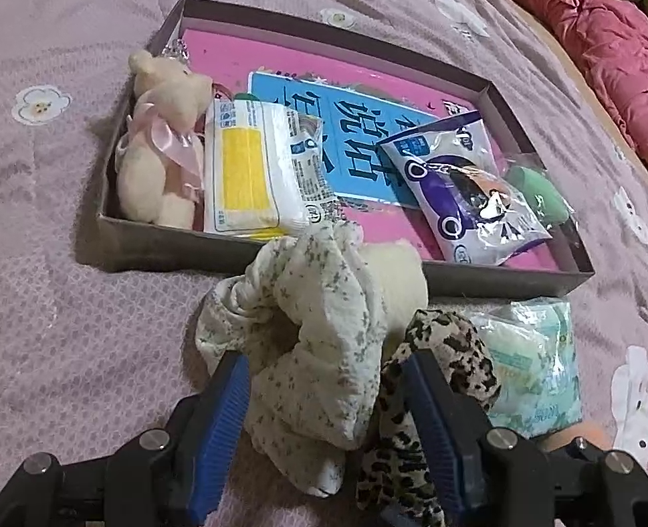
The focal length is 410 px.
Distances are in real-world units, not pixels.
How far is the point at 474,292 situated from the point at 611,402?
0.15 metres

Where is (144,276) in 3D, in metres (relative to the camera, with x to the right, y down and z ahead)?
(-0.076, 0.006, 0.162)

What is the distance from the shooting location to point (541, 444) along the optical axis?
194 millimetres

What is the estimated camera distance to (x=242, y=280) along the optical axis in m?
0.15

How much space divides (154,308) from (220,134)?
100 millimetres

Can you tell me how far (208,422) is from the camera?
8.7 centimetres

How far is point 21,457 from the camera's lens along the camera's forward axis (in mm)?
110

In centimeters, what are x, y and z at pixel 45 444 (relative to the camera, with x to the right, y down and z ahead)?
(-10.5, 6.9, 11.7)

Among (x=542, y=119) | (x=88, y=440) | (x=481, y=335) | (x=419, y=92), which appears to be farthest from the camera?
(x=542, y=119)

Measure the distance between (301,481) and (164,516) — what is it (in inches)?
3.04

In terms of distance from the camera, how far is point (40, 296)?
14.0cm

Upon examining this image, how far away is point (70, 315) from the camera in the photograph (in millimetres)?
143

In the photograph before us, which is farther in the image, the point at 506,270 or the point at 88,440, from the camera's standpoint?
the point at 506,270

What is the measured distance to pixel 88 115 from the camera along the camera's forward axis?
0.20 m

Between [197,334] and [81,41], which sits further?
[81,41]

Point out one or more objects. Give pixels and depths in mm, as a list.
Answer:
- shallow grey box [175, 248]: 162 mm
- purple snack bag [469, 194]: 243 mm
- plush bear [162, 140]: 155 mm
- tissue pack [255, 167]: 201 mm
- cream floral scrunchie [315, 341]: 116 mm

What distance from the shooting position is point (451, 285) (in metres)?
0.21

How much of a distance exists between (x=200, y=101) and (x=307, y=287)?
0.13 meters
